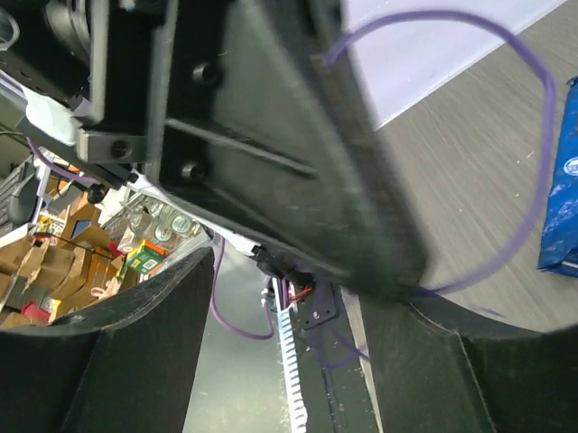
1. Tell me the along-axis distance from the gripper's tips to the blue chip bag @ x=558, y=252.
131 mm more.
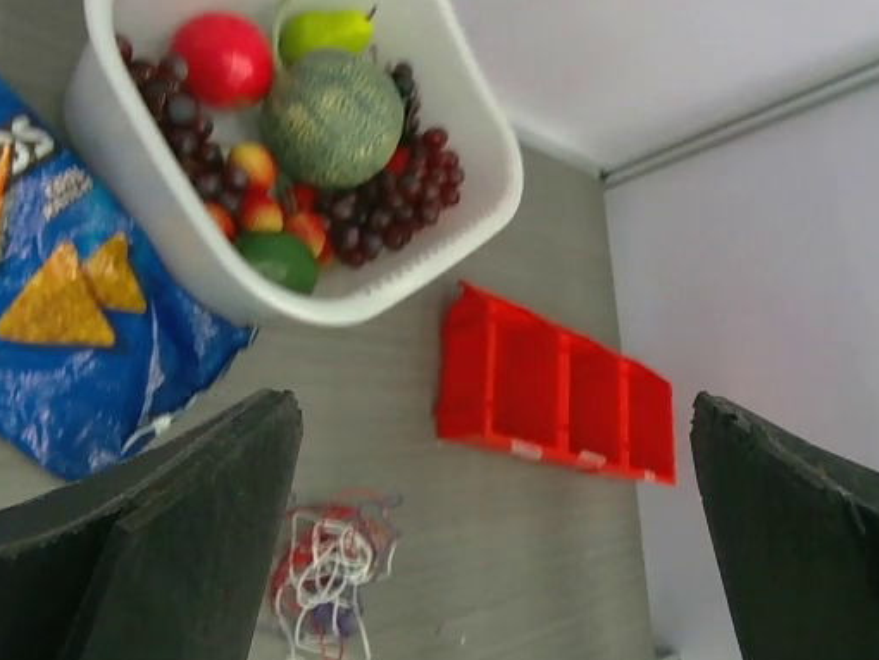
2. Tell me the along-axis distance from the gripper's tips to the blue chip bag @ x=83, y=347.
190 mm more.
